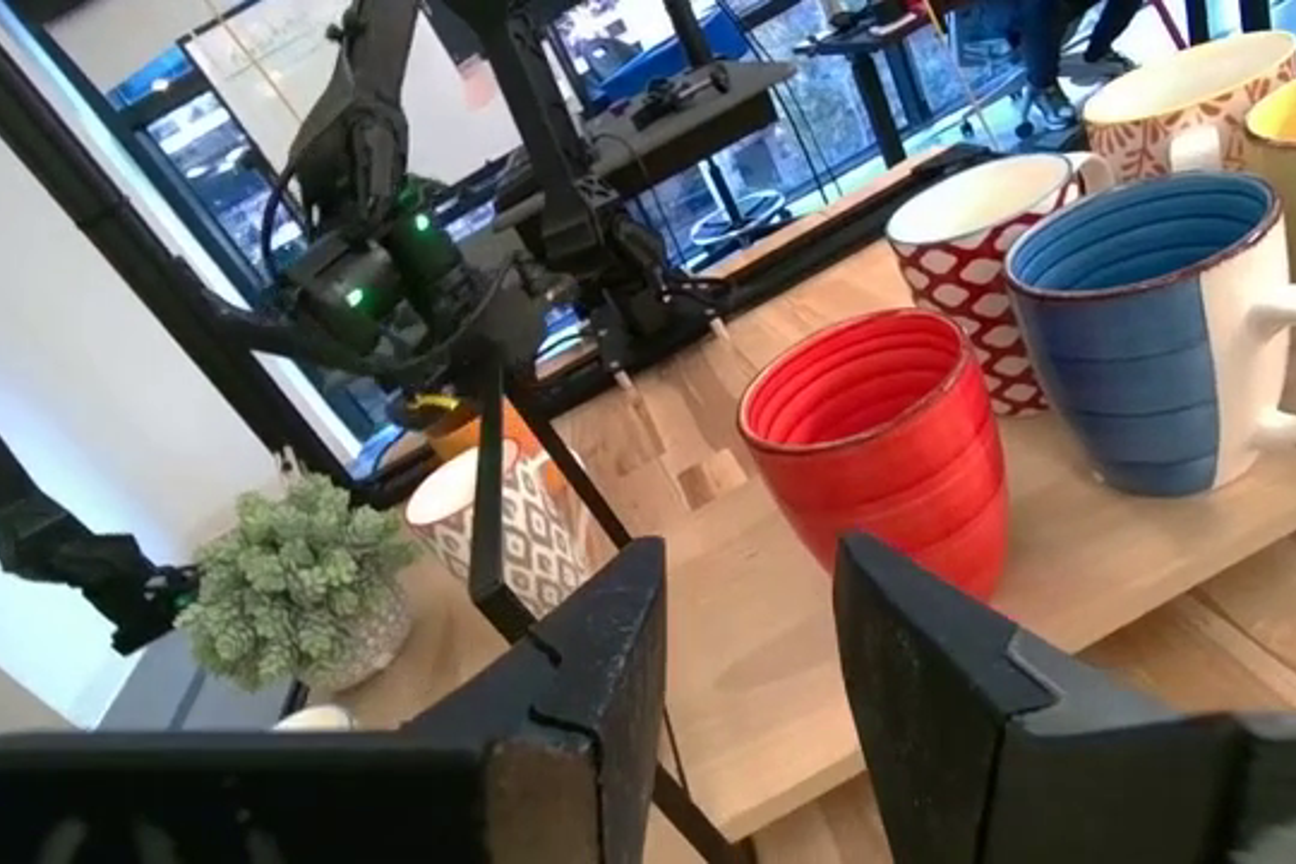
Q: What gripper opening do I need for the green spiky plant ball?
[1] 5.2 centimetres
[2] 10.7 centimetres
[3] 2.6 centimetres
[4] 21.8 centimetres
A: 2
Q: Distance from camera: which is greater, the green spiky plant ball or the red mug seen at (879, 361)?
[1] the green spiky plant ball
[2] the red mug
A: 1
Q: Along the viewing direction, how far away is the blue-rimmed mug seen at (1160, 303)?
[1] 36.4 centimetres
[2] 24.5 centimetres
A: 2
